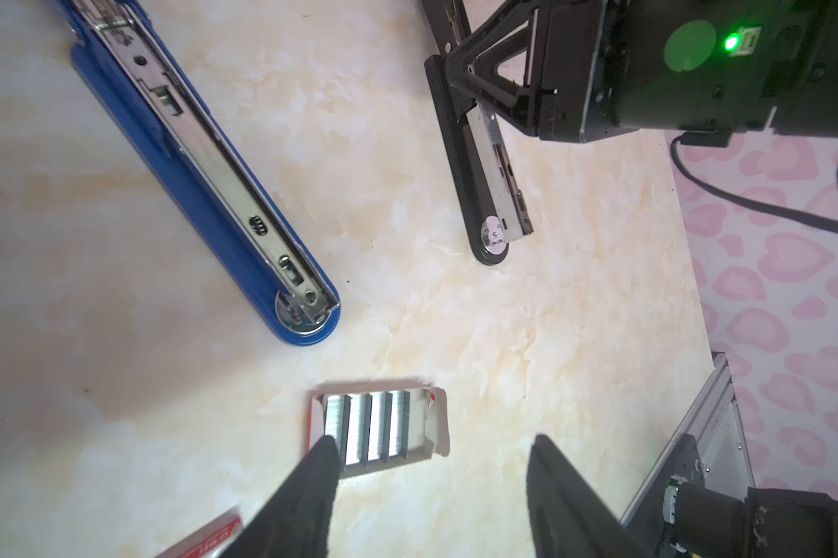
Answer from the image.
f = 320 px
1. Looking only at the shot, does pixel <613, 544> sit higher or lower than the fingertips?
Pixel <613, 544> is lower in the shot.
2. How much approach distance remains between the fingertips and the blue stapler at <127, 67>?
In the gripper's forward direction, the gap from the tips to the blue stapler at <127, 67> measures 0.082 m.
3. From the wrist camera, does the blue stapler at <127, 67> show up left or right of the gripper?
To reach the blue stapler at <127, 67>, the hand has to go left.
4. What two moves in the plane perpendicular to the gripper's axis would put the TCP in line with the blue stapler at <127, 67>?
To line the gripper up with the blue stapler at <127, 67> in its own frame, it should move 0.114 m to the left and 0.097 m up.
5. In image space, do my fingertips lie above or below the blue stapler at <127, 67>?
The fingertips appear below the blue stapler at <127, 67> in the image.
